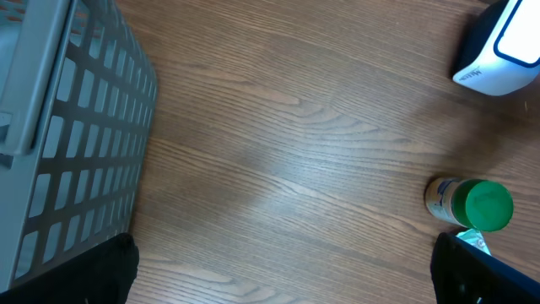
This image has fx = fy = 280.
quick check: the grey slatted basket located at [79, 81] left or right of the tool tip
left
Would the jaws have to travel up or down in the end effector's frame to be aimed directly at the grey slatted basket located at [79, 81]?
up
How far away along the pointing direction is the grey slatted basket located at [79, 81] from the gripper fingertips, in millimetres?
about 103 millimetres
